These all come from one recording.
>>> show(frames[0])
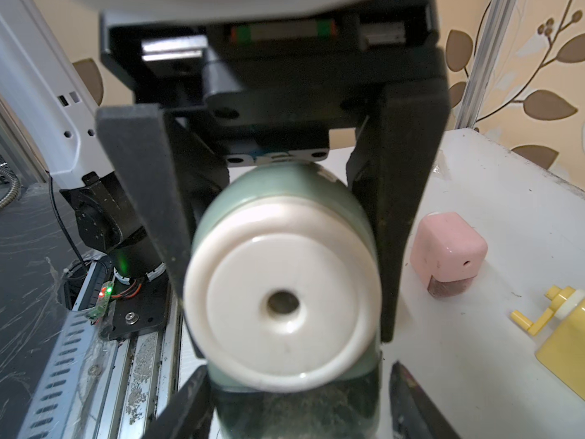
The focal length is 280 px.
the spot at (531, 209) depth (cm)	46.3
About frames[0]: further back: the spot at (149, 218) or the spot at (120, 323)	spot at (120, 323)
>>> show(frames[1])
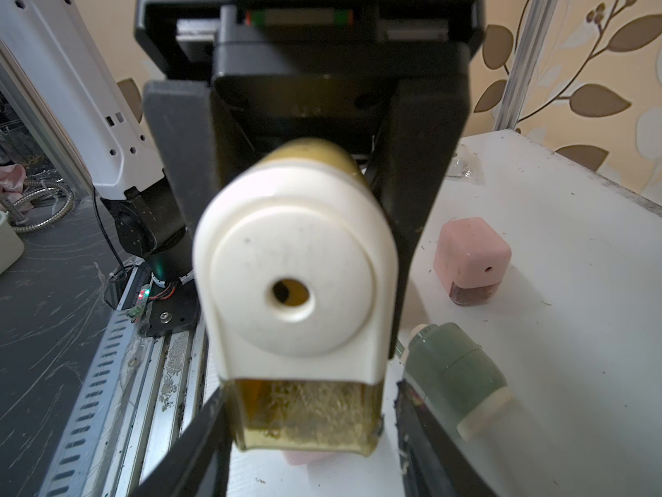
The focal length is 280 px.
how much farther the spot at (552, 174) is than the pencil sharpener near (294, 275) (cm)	50.1
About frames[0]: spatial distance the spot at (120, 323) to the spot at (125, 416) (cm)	9.7
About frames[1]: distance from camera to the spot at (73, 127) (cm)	24.6
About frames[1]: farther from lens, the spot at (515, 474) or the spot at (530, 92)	spot at (530, 92)
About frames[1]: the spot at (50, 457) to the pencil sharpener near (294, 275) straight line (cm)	37.6
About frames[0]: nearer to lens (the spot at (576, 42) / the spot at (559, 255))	spot at (559, 255)
